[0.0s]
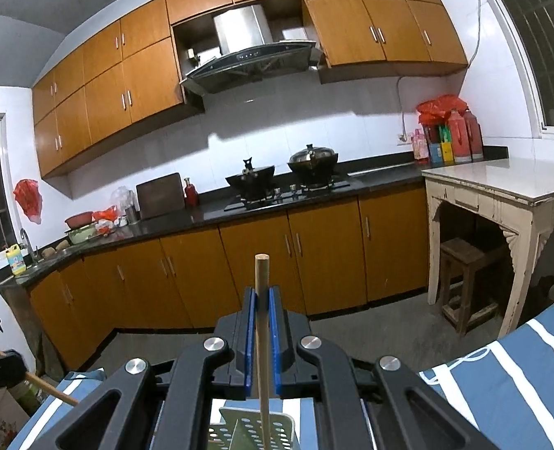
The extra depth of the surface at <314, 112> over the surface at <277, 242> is 0.35 m.
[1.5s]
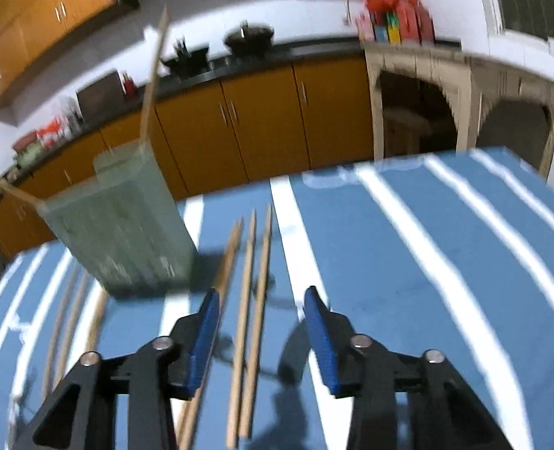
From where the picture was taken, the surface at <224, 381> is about 0.17 m away.
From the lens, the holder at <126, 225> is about 0.19 m away.
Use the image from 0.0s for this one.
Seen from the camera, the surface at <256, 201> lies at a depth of 1.47 m.
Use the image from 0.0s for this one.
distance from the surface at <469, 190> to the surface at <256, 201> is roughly 1.12 m
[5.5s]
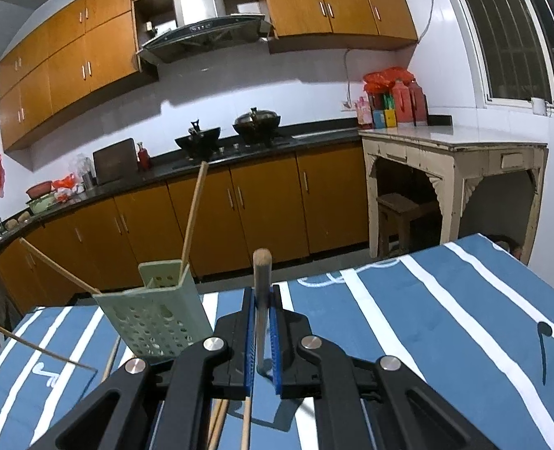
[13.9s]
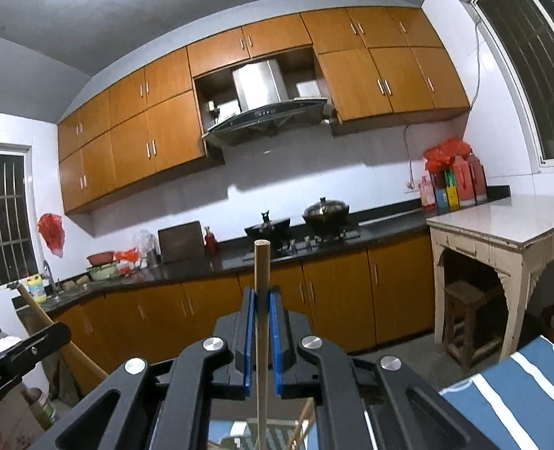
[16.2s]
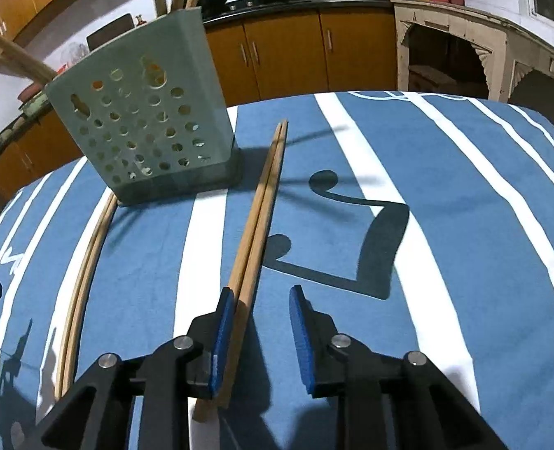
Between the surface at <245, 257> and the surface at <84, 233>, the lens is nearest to the surface at <245, 257>.
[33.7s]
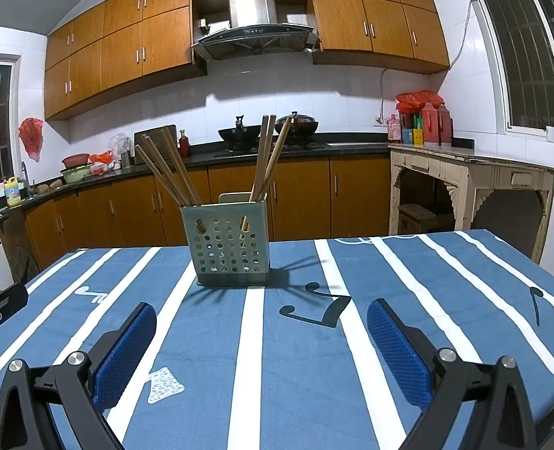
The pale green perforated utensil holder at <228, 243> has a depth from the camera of 0.40 m.
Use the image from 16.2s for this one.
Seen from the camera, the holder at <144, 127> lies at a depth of 0.16 m.
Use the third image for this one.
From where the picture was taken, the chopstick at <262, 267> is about 0.10 m away.
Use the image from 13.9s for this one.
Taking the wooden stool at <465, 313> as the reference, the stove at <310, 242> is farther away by 0.64 m.
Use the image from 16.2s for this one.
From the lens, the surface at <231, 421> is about 0.09 m away.
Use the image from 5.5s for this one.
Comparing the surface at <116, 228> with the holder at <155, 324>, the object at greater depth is the surface at <116, 228>.
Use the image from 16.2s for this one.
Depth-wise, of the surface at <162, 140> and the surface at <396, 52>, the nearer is the surface at <162, 140>.
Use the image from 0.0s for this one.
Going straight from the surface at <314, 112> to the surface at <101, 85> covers 1.64 m.
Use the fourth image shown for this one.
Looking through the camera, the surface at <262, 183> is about 2.00 m away.
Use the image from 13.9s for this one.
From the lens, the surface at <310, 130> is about 1.93 m away.
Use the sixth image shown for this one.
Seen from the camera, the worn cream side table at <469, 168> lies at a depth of 0.72 m.
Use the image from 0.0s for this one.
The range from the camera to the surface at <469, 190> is 0.79 m.
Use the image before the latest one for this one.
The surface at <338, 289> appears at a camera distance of 0.14 m.
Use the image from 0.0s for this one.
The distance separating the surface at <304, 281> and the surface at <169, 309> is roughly 0.93 m.
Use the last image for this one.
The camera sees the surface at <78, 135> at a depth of 1.96 m.
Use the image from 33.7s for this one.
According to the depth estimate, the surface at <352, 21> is 1.37 m from the camera.
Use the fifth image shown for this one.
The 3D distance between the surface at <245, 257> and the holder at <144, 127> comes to 0.12 m.
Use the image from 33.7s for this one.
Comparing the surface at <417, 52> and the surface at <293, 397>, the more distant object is the surface at <417, 52>.
